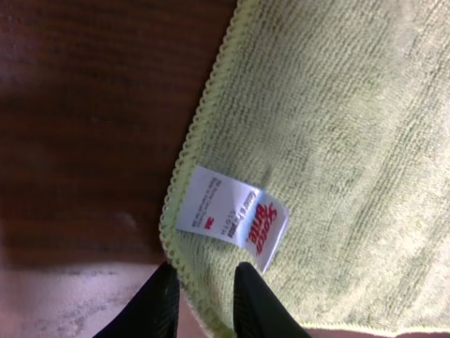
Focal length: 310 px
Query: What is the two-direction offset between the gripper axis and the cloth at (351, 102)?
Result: Right by 5.3 cm / up by 4.6 cm
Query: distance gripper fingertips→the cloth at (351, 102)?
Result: 7.9 cm
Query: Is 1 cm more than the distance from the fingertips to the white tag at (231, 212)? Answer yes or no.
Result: No
